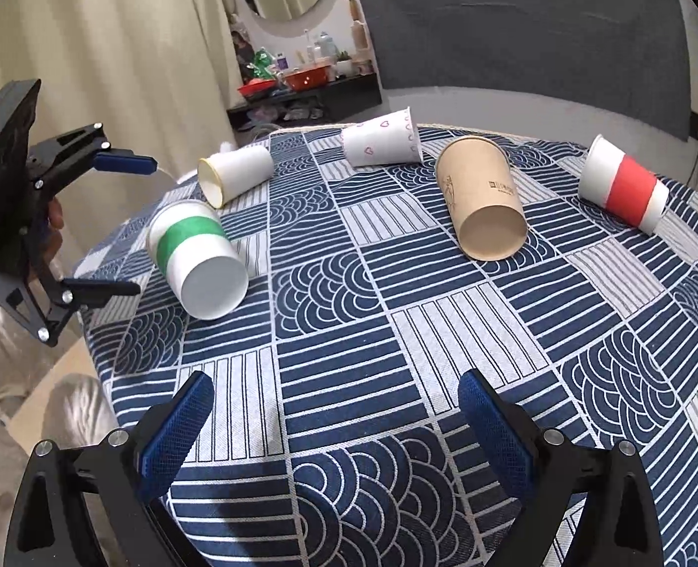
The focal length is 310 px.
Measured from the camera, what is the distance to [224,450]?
13.6 centimetres

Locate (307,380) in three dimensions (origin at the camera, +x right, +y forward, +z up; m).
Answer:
(-0.023, 0.163, -0.054)

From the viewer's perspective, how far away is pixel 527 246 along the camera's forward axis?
0.210 m

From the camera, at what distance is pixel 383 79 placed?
99.5cm

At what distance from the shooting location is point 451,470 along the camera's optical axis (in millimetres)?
112

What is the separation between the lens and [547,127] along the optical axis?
739mm

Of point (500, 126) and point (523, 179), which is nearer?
point (523, 179)

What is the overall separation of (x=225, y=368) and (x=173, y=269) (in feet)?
0.255

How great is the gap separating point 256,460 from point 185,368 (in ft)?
0.294

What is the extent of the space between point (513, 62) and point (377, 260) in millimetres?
943

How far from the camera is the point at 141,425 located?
6.8 centimetres

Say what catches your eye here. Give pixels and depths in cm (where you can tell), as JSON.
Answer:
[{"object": "heart-print cup", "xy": [383, 138], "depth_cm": 32.4}, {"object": "yellow-rimmed white cup", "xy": [236, 176], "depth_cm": 35.0}, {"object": "red-banded cup", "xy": [625, 186]}, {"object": "brown cup", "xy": [480, 198], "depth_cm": 17.8}]

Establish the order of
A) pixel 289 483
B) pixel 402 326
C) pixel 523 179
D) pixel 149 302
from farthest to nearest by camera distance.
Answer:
pixel 523 179, pixel 149 302, pixel 402 326, pixel 289 483

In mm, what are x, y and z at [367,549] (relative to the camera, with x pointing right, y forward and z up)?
(10, 91, -110)

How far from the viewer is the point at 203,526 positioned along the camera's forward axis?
0.102 m

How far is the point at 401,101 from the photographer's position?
3.358 ft

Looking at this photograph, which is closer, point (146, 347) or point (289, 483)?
point (289, 483)

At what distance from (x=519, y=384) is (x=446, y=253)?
0.115 meters
